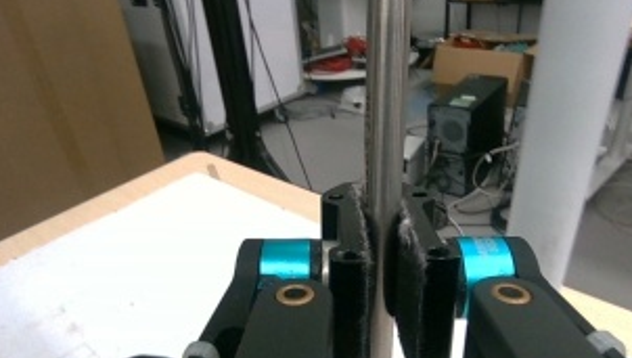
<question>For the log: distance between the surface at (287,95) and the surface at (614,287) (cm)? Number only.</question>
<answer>196</answer>
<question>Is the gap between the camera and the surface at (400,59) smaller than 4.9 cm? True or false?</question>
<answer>False</answer>
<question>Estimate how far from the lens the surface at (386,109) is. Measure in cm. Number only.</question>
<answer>9</answer>
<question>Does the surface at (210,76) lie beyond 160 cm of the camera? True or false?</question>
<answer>True</answer>
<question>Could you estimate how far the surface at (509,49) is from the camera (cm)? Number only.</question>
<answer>237</answer>
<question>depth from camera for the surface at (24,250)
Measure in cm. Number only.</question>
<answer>57</answer>
